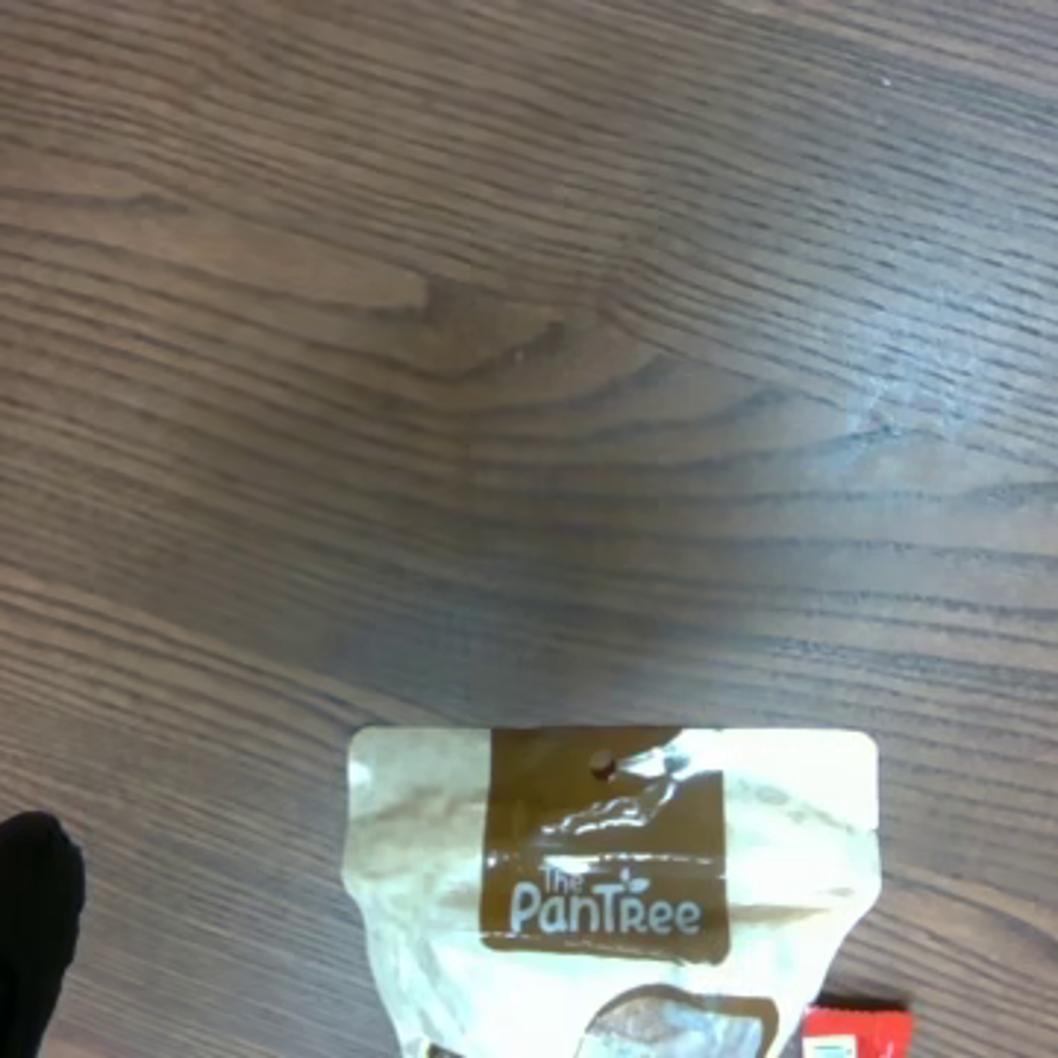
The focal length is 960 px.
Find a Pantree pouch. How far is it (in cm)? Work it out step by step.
Location: (612, 877)
Edges: (351, 893), (877, 893)
Size in pixels = 877 − 351 = 526 px
Actual size ≈ 15.4 cm
Depth = focal length × actual size / size in pixels = 960 × 15.4 / 526 = 28.1 cm
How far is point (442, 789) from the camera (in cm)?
28.5
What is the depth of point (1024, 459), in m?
0.260
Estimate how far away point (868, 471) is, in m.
0.265
